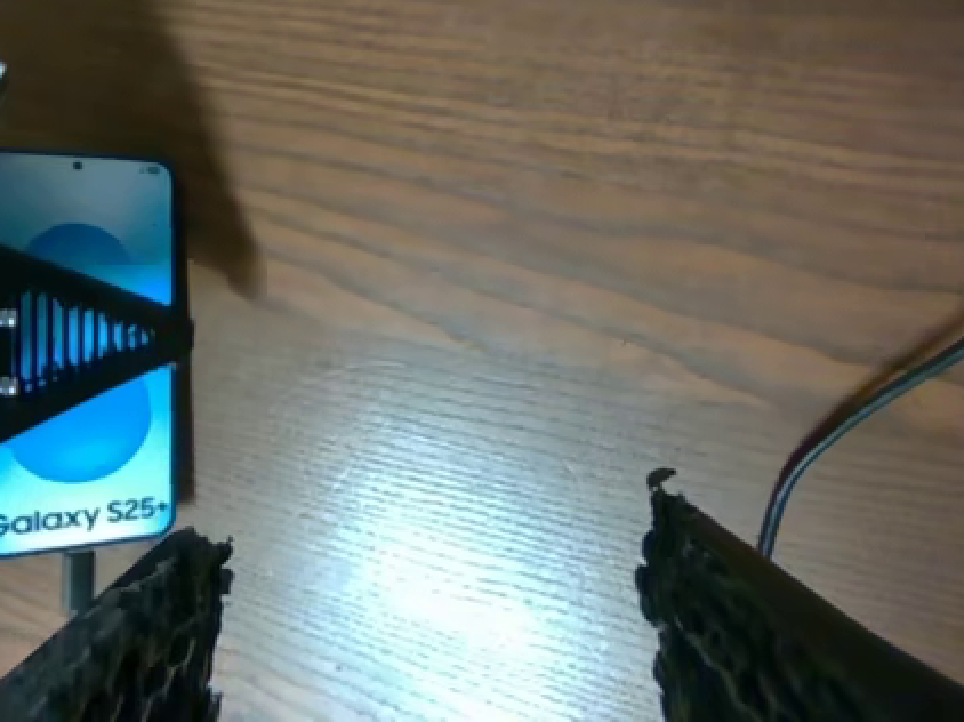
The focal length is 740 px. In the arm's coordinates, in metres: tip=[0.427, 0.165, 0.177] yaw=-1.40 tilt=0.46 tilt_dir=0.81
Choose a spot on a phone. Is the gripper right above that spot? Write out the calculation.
Phone: pixel (76, 480)
Going straight down, the gripper lands at: (553, 375)
Error right in the image ≈ -0.168 m
Error up in the image ≈ -0.041 m
Image right, in the arm's axes = (cos(yaw), sin(yaw)) = (cos(-1.40), sin(-1.40)) = (0.170, -0.985)
Image up, in the arm's axes = (-sin(yaw), cos(yaw)) = (0.985, 0.170)
Move = error right · image right + error up · image up = -0.168 · (0.170, -0.985) + (-0.041) · (0.985, 0.170) = (-0.069, 0.159) m
New position = tip + move = (0.427, 0.165) + (-0.069, 0.159) = (0.358, 0.324) m
Length of the move = √((-0.069)² + 0.159²) = 0.173 m
Lined up (within 0.02 m)? 0.173 ≥ 0.02, so no
